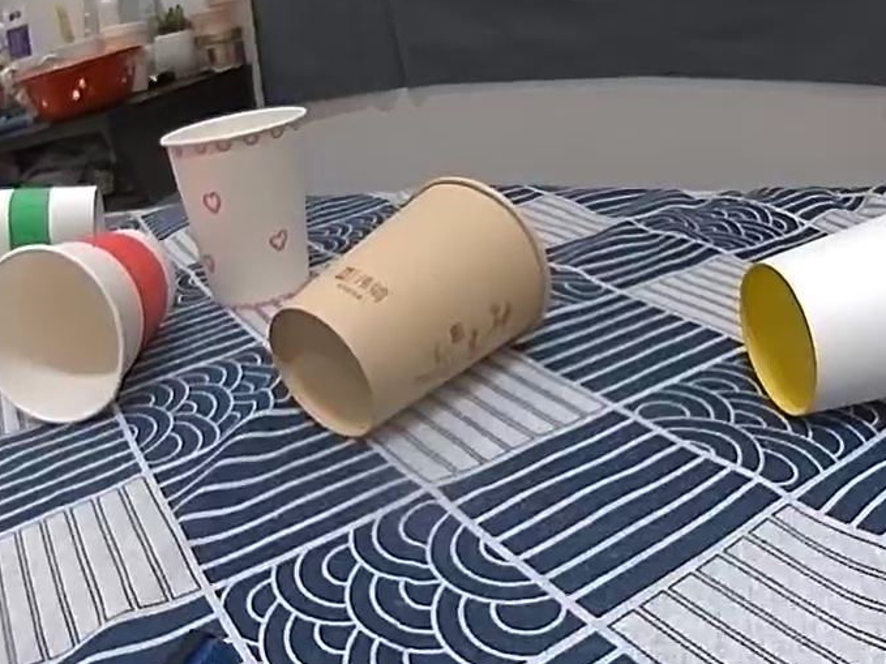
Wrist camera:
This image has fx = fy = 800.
the brown paper cup at <449, 282> distance to camera: 10.3 in
the brown paper cup at <449, 282> width: 2.2 in
the brown paper cup at <449, 282> longest visible dimension: 4.0 in
